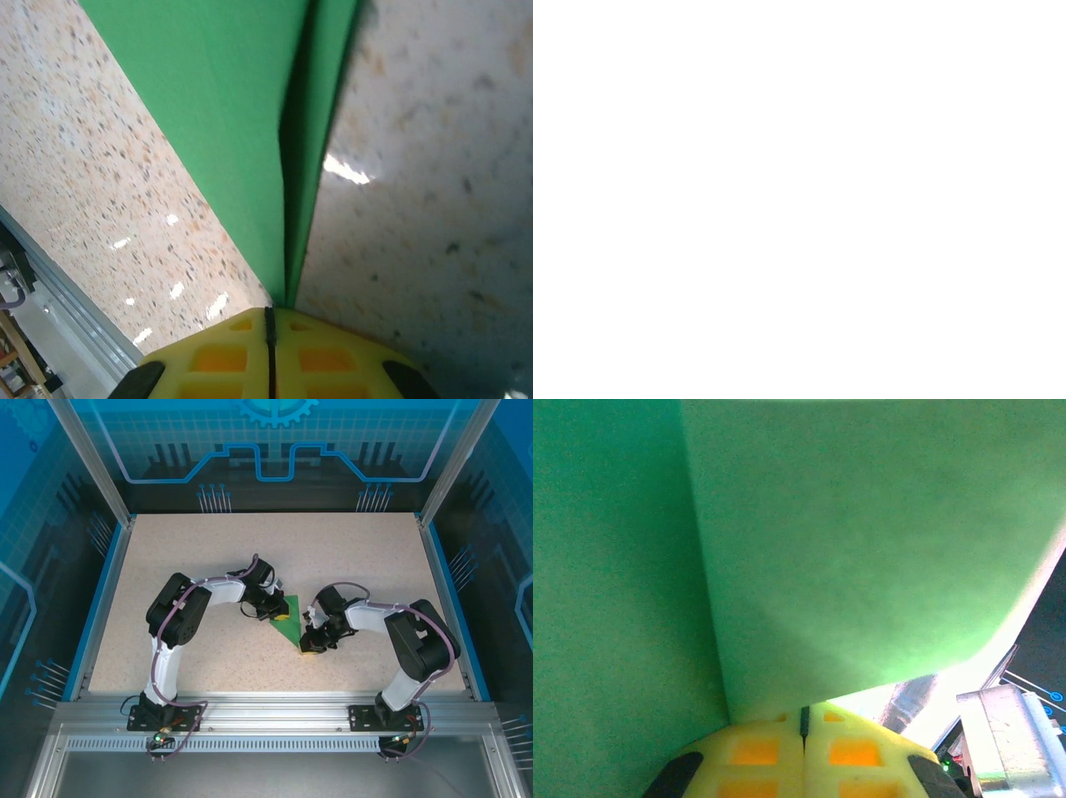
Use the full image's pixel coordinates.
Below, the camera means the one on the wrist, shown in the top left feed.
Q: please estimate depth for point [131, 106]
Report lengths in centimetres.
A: It's 9.6 cm away.
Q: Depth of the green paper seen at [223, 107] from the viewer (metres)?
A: About 0.076 m.
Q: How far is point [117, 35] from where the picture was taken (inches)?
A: It's 3.4 in away.
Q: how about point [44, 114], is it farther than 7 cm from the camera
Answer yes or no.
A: Yes.
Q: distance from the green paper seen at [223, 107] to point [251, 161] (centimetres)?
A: I get 1.4 cm.
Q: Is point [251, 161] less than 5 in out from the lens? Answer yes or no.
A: Yes.
